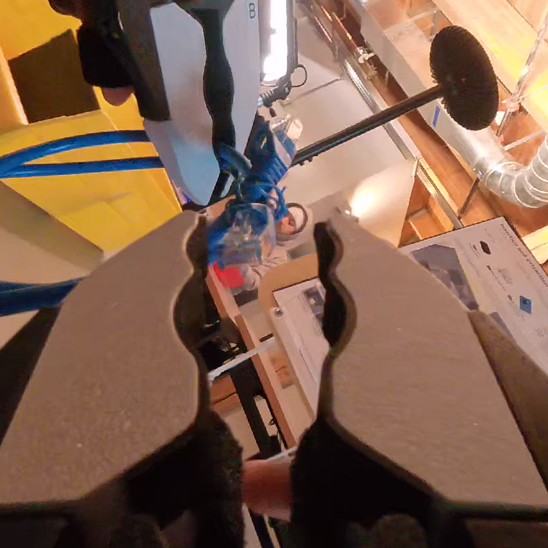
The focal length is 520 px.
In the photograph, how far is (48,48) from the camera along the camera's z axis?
0.519 metres

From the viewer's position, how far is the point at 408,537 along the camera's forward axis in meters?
0.061

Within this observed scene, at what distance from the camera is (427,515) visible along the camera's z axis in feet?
0.214

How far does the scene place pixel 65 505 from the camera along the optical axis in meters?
0.063

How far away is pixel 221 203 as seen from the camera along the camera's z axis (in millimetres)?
261

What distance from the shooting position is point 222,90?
0.223 m

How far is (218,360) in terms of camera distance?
2469mm

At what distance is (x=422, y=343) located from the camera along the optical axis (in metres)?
0.088
